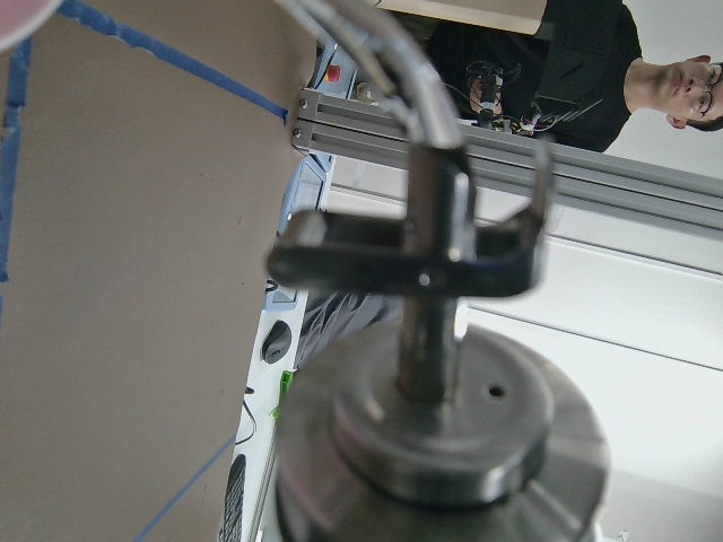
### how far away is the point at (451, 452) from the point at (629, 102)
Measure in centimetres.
approx 161.7 centimetres

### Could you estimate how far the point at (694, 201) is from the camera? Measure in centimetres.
Somewhere near 52.3 centimetres.

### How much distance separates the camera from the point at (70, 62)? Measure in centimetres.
The depth is 25.4 centimetres.

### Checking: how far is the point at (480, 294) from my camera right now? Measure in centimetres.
The point at (480, 294) sits about 12.8 centimetres away.

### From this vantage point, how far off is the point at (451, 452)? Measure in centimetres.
Depth: 12.9 centimetres.

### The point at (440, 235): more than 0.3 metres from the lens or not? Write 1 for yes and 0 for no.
0

